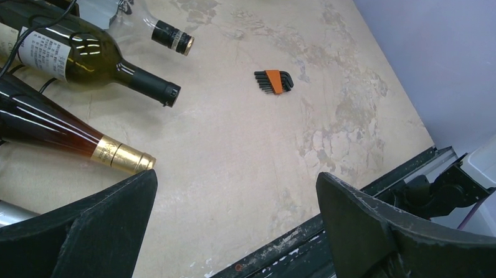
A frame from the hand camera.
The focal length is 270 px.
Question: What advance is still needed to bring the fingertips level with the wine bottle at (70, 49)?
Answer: 17.1 centimeters

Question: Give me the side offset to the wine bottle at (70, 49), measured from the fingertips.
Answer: 18.1 centimeters to the left

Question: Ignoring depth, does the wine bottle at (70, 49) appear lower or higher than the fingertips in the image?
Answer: higher

